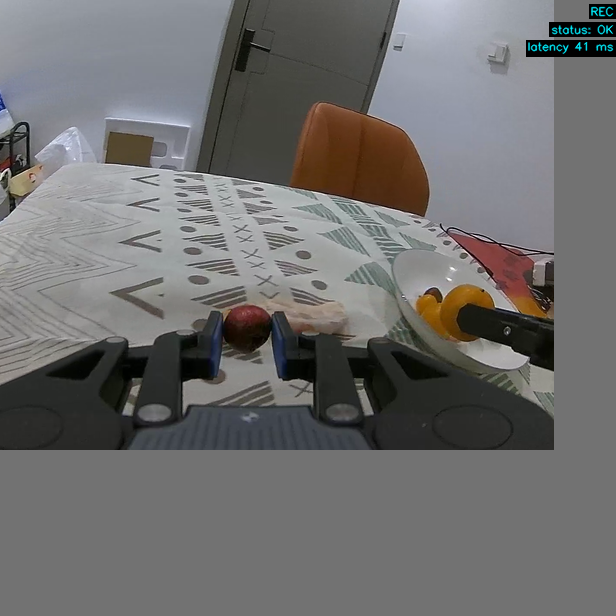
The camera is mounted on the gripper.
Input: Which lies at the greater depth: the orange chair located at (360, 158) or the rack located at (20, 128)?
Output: rack
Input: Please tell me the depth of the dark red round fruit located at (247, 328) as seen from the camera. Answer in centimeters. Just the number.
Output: 13.2
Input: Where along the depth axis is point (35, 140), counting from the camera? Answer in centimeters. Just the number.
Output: 135.0
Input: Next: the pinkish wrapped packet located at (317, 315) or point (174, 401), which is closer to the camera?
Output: point (174, 401)
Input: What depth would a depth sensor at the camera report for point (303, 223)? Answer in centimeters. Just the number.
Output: 43.6
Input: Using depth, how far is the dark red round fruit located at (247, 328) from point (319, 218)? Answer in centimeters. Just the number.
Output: 35.0
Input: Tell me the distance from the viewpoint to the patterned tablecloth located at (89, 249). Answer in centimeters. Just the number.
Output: 26.7
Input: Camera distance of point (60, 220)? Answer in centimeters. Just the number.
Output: 29.0
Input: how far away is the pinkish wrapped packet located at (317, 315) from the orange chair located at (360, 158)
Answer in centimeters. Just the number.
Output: 70.6
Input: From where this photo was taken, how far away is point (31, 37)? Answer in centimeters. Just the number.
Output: 107.7
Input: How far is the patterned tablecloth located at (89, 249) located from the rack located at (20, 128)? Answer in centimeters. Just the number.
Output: 166.1
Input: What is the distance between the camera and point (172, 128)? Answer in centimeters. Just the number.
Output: 154.8
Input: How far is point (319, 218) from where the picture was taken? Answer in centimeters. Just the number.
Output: 46.9
